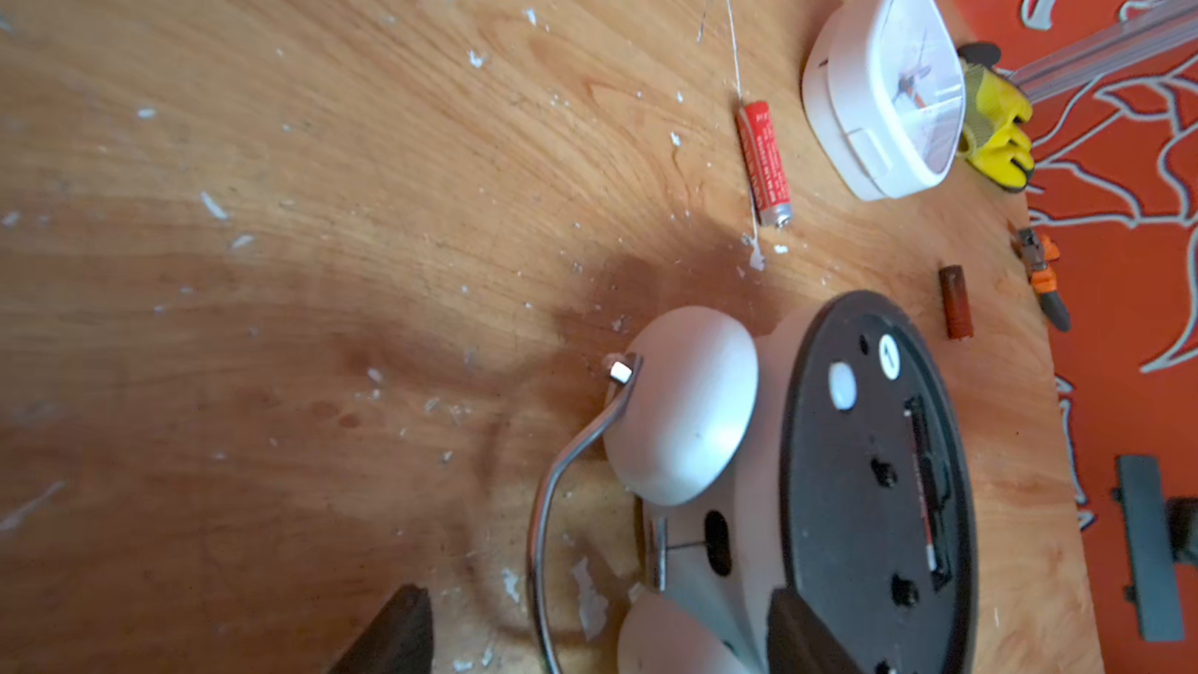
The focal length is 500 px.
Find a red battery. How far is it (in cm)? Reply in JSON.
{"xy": [754, 116], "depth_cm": 20.9}
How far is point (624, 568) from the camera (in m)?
0.143
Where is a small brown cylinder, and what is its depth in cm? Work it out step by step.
Pixel: (951, 277)
Edges: (950, 266), (961, 339)
Size in pixels = √((961 - 950)² + (339 - 266)²) = 74 px
Real size ≈ 4.8 cm
Distance = focal length · real size / size in pixels = 500 · 4.8 / 74 = 32.4 cm
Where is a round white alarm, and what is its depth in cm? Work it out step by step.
Pixel: (882, 82)
Edges: (846, 4), (928, 187)
Size in pixels = √((928 - 846)² + (187 - 4)²) = 201 px
Real size ≈ 9.7 cm
Distance = focal length · real size / size in pixels = 500 · 9.7 / 201 = 24.1 cm
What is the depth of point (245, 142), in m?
0.100
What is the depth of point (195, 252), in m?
0.092
